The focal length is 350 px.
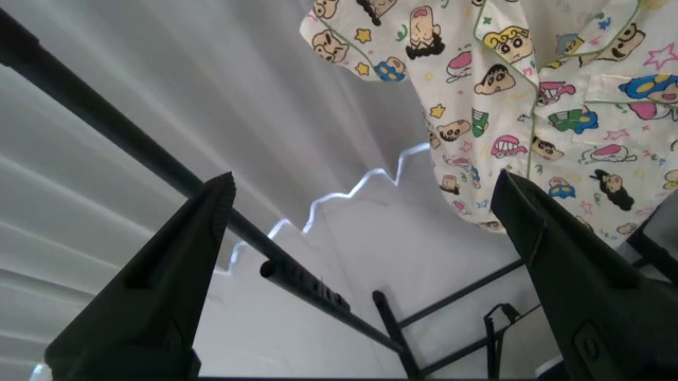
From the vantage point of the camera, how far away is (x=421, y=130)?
124.4cm

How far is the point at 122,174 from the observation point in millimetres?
935

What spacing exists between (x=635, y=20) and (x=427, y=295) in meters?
0.900

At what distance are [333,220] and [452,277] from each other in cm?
47.5

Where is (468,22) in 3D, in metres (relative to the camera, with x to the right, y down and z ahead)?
(0.135, -0.175, 0.345)

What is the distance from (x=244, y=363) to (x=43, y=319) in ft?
2.318

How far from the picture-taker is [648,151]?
35.5 centimetres

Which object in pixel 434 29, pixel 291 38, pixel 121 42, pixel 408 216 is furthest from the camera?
pixel 408 216

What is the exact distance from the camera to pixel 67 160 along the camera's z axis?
839 millimetres

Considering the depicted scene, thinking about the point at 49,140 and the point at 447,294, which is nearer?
the point at 49,140

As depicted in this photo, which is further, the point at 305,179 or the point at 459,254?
the point at 305,179

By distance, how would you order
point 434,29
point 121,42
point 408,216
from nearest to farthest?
1. point 434,29
2. point 121,42
3. point 408,216

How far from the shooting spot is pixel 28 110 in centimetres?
73.5

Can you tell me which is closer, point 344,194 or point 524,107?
point 524,107

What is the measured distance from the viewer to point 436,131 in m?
0.505

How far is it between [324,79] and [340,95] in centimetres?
7.6

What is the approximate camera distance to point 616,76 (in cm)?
31.1

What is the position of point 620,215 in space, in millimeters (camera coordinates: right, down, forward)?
(373, 28, 443)

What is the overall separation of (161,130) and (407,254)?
2.705 feet

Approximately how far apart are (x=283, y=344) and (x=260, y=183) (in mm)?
542

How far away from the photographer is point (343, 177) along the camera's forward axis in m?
1.283

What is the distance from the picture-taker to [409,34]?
39.2 centimetres

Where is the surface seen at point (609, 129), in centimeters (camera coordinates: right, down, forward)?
(29.3, -6.9, 36.0)
